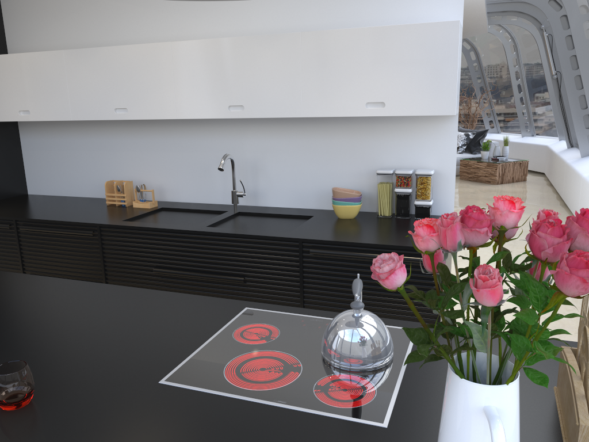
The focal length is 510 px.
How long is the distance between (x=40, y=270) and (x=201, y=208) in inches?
48.9

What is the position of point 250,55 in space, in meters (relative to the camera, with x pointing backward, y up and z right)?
(-3.28, 1.06, -0.28)

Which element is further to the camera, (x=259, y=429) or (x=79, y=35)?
(x=79, y=35)

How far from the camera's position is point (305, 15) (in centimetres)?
344

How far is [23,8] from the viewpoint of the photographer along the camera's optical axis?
4240 mm

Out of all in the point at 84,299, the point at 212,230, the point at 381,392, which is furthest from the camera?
the point at 212,230

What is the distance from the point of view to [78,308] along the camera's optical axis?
1970 millimetres

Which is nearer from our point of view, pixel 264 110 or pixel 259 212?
pixel 264 110

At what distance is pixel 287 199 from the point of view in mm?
3783

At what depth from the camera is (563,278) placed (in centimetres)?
70

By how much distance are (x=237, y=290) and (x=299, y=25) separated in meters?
1.83

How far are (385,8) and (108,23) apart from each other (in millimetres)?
2173

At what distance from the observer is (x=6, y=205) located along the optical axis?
4.13m

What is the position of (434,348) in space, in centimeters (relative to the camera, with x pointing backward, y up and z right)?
(-86, -21, 24)

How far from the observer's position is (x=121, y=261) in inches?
135

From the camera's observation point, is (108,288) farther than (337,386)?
Yes

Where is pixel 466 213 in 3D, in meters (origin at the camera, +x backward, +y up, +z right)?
(-0.83, 0.01, 0.28)

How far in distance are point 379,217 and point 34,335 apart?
2243 mm

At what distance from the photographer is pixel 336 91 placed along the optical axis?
3135mm

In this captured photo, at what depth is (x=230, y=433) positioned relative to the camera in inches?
47.3

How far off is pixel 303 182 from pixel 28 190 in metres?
2.68

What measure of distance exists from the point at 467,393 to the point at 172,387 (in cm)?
84

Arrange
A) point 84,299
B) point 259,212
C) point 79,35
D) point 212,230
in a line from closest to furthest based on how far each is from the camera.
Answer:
point 84,299, point 212,230, point 259,212, point 79,35
